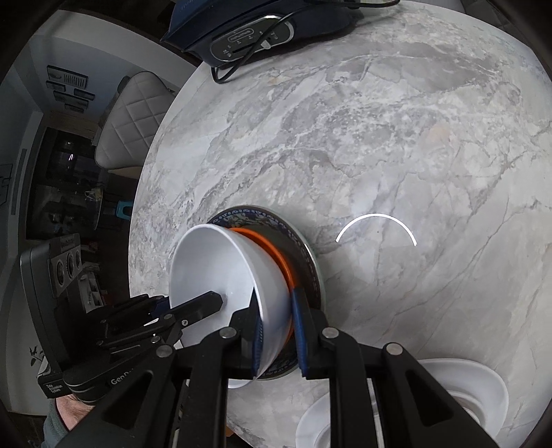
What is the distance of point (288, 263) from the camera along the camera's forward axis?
13.8cm

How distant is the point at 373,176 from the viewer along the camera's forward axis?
0.166 m

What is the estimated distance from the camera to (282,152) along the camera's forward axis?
21.9 centimetres

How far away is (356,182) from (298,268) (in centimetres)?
9.5

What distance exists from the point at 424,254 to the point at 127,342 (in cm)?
22.7

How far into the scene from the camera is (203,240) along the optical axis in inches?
6.20

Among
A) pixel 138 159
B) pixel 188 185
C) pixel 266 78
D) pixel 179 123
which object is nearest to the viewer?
pixel 266 78

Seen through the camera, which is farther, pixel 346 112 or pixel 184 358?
pixel 346 112

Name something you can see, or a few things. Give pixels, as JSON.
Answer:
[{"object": "dark blue appliance", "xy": [262, 23]}]

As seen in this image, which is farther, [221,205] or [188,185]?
[188,185]

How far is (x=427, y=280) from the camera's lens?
13.4 cm

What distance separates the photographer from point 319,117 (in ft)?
0.654

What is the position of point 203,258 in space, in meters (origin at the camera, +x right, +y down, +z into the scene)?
(-0.061, 0.016, 0.169)

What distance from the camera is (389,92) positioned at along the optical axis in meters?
0.157

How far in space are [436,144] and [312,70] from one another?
183mm

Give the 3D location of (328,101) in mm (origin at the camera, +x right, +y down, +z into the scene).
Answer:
(57, -153, 194)

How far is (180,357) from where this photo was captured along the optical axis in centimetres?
6.7

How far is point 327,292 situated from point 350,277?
0.024m
